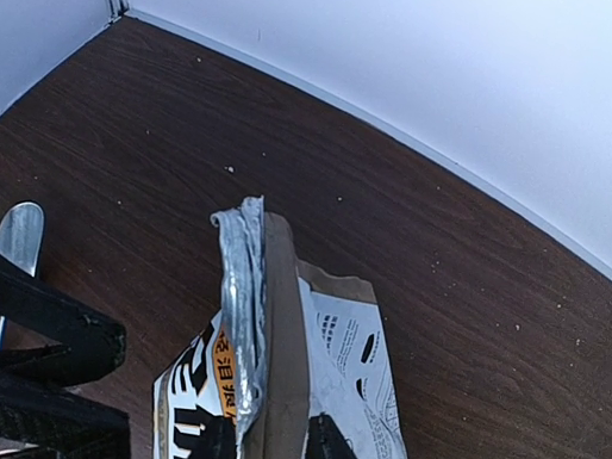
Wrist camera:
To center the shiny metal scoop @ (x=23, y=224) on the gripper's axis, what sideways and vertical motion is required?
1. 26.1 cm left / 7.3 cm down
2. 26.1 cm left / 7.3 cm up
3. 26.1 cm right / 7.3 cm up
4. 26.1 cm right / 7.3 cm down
1
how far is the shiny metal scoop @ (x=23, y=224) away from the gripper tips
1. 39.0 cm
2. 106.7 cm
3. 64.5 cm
1
